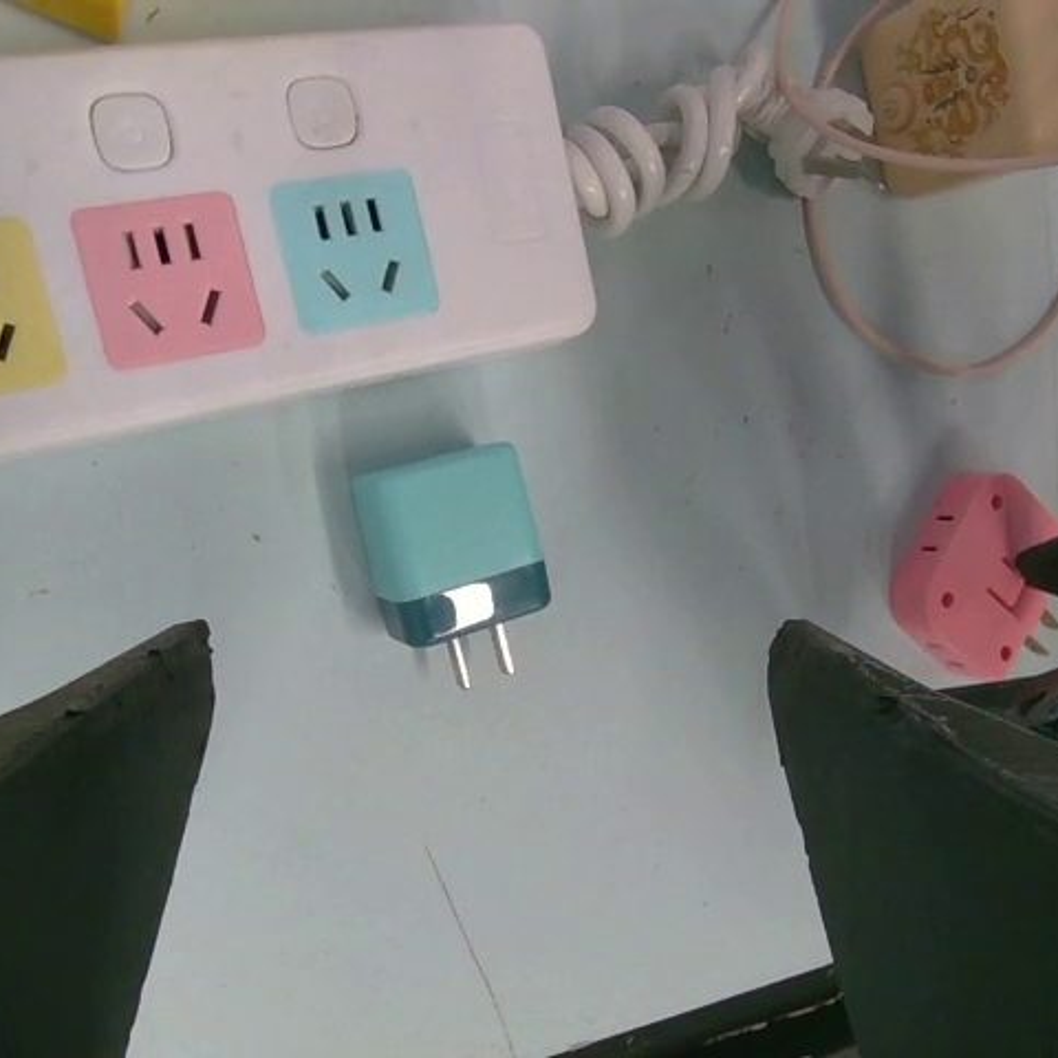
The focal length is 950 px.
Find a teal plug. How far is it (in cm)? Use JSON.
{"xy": [441, 508], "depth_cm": 23.3}
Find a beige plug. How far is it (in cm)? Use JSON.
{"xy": [1008, 78], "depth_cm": 26.8}
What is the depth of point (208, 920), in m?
0.241
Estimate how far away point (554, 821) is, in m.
0.281
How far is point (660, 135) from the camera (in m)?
0.257
